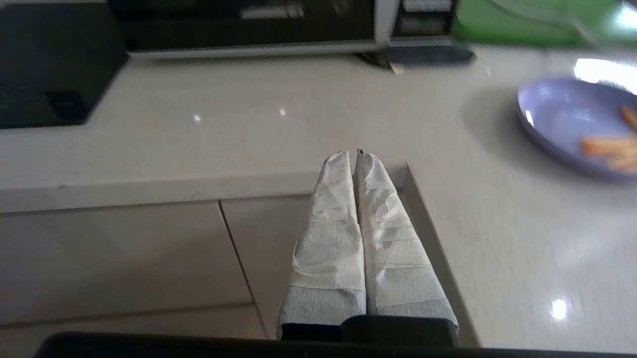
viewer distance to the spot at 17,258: 41.7 centimetres
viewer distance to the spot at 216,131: 39.7 centimetres
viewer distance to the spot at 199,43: 46.1 centimetres
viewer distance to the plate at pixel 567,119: 42.9 centimetres
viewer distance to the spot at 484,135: 39.8 centimetres
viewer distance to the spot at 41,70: 48.8 centimetres
